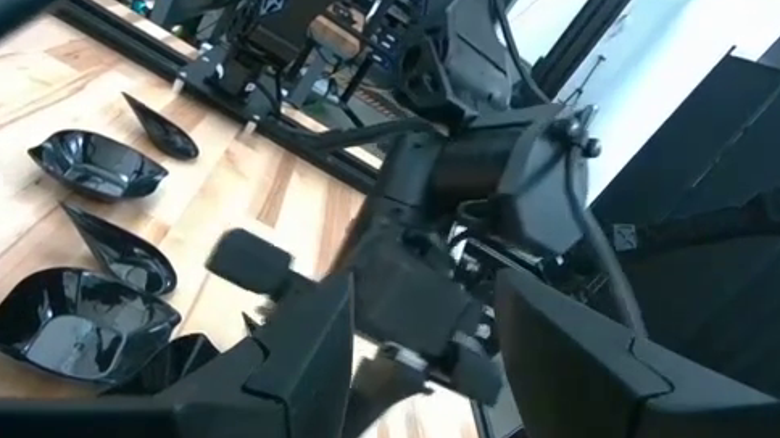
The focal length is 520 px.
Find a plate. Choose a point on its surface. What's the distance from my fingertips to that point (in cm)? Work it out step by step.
Where the fingertips would meet: pixel (428, 298), depth ≈ 11.0 cm
Plate: pixel (81, 327), depth ≈ 30.1 cm
Ahead = object depth - fingertip depth = 30.1 - 11.0 = 19.1 cm
Right of the fingertips ≈ -18.4 cm
Down from the fingertips ≈ 5.1 cm
Straight-line distance = √(ahead² + right² + down²) = √(19.1² + (-18.4)² + 5.1²) = 27.0 cm
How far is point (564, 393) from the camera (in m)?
0.076
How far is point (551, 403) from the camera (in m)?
0.081
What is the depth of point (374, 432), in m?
0.401
